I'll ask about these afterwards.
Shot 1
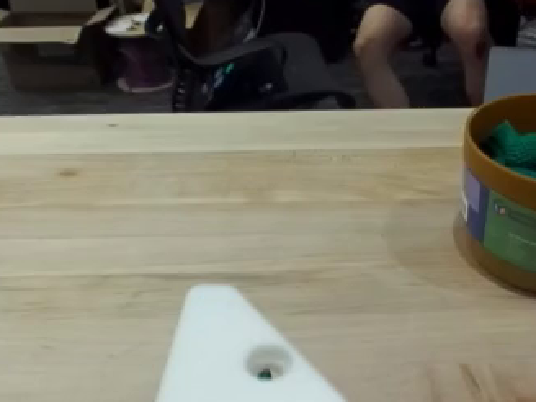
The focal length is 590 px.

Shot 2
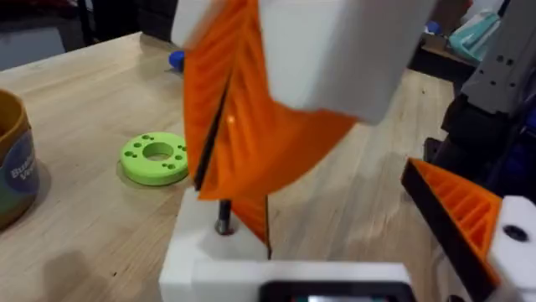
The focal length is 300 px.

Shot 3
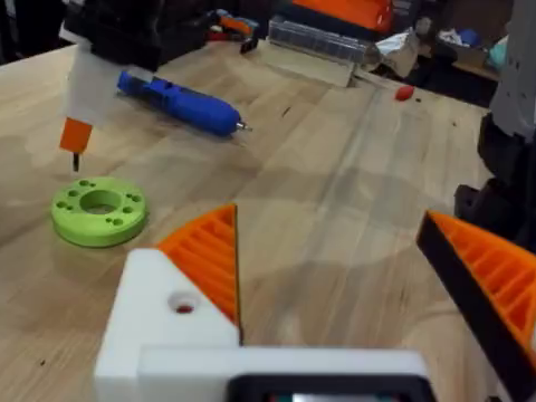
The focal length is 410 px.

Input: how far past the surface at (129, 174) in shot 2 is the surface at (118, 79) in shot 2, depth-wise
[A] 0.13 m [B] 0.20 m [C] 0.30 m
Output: B
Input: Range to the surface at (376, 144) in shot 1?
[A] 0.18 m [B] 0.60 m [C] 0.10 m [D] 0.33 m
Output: B
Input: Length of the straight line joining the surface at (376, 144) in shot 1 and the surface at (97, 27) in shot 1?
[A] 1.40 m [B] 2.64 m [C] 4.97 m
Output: B
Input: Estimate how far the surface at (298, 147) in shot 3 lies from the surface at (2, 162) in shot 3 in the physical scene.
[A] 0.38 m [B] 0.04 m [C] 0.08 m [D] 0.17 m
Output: A
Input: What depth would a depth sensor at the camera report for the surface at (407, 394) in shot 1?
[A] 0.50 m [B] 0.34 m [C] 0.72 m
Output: B
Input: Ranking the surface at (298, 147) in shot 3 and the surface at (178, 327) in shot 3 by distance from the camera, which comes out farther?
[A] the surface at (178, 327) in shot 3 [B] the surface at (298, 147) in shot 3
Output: B
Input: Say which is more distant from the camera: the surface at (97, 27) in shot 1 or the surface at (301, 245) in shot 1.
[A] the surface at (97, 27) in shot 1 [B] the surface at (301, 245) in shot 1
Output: A
